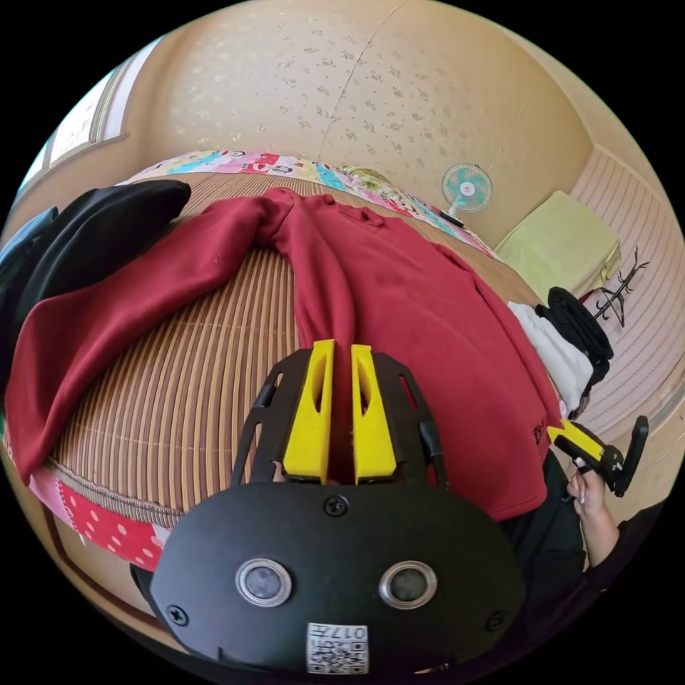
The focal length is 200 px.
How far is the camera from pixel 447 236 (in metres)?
0.752

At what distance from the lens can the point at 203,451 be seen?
0.094 metres

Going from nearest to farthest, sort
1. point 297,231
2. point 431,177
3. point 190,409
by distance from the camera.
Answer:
point 190,409
point 297,231
point 431,177

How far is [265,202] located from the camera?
20.9 cm

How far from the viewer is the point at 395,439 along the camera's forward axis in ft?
0.231

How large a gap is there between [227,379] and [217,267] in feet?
0.381

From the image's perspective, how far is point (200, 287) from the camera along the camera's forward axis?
15.2 cm

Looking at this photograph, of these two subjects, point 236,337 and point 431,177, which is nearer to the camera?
point 236,337

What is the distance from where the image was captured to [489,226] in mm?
1488

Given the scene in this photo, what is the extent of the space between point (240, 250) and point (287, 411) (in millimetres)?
195

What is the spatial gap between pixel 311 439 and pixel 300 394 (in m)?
0.023

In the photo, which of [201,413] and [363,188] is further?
[363,188]

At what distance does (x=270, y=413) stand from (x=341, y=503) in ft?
0.153

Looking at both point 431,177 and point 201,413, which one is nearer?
point 201,413

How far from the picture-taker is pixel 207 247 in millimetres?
171

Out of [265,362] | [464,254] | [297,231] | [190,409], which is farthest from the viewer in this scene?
[464,254]

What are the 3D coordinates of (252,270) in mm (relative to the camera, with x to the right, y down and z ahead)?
(-104, -89, 203)

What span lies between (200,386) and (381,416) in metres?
0.120

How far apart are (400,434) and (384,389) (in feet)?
0.080

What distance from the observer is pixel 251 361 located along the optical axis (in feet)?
0.468

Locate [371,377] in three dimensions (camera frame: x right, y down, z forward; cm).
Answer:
(1.3, 1.4, 9.8)

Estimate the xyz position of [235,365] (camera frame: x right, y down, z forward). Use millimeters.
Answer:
(-81, 12, 135)

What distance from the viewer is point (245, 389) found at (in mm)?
128
